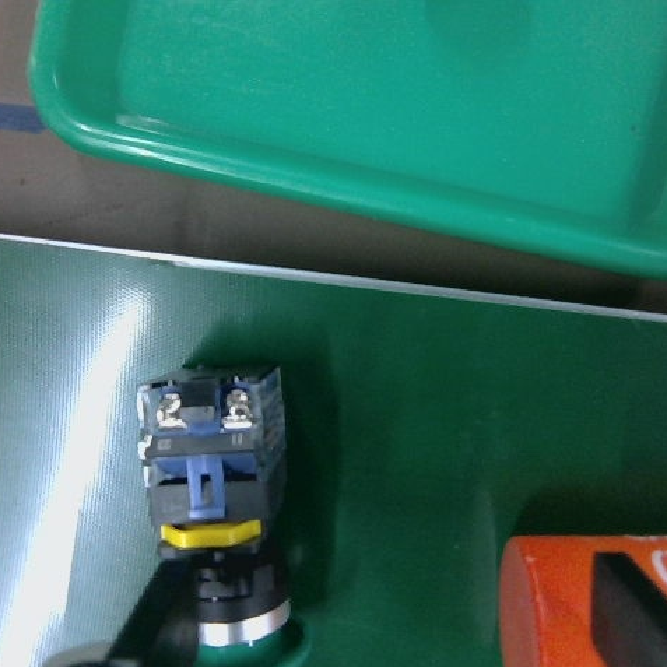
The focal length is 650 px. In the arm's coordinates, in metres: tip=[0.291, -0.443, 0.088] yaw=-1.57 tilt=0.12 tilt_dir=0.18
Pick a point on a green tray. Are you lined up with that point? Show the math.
Green tray: at (587, 132)
Where the gripper would land: (385, 542)
Offset right in the image ≈ 0.080 m
Offset up in the image ≈ 0.132 m
Image right, in the arm's axes = (cos(yaw), sin(yaw)) = (cos(-1.57), sin(-1.57)) = (0.001, -1.000)
Image up, in the arm's axes = (-sin(yaw), cos(yaw)) = (1.000, 0.001)
Move = offset right × image right + offset up × image up = 0.080 × (0.001, -1.000) + 0.132 × (1.000, 0.001) = (0.132, -0.080) m
Target = tip + move = (0.291, -0.443) + (0.132, -0.080) = (0.423, -0.523) m
Distance to move = √(0.132² + (-0.080)²) = 0.154 m
Lined up (within 0.02 m)? 0.154 ≥ 0.02, so no
